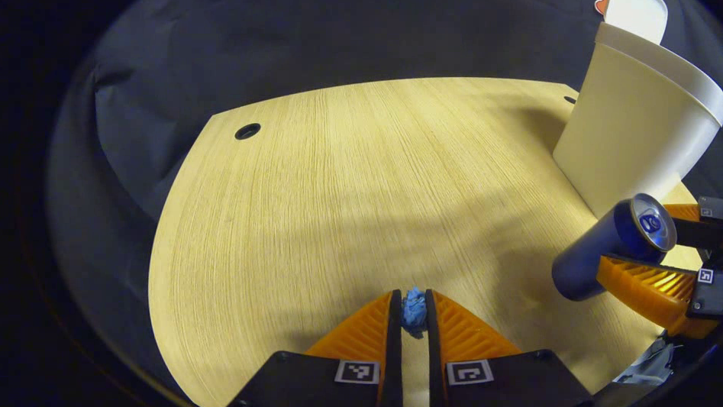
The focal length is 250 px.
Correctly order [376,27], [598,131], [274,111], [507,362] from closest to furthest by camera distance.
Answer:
[507,362] → [598,131] → [376,27] → [274,111]

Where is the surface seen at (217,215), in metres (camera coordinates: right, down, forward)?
(-0.204, 0.021, 0.300)

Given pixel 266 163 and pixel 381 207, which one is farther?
pixel 266 163

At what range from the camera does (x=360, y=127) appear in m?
0.39

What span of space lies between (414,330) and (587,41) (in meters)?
0.76

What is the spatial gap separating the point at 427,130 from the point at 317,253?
0.915 feet

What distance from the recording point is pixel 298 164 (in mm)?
347

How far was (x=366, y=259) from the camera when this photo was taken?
0.807 ft

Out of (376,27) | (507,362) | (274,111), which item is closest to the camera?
(507,362)

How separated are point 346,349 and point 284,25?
50.0 centimetres

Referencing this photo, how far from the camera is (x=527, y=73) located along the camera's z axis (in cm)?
46.5

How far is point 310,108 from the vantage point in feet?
1.46

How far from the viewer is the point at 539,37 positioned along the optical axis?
35.1 centimetres

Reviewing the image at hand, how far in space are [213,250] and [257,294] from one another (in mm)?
95

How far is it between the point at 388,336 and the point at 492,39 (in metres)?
0.62

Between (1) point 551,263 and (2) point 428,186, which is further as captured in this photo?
(2) point 428,186

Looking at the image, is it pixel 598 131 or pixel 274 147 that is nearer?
pixel 598 131

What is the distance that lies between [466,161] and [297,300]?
29.9 centimetres

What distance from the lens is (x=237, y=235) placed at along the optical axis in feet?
0.91

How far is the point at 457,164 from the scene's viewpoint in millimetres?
321

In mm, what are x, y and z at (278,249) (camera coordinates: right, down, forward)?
(-96, 58, 263)

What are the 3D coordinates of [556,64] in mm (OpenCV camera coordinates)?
(503, -435, 398)

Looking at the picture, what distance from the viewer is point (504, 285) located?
0.21 metres
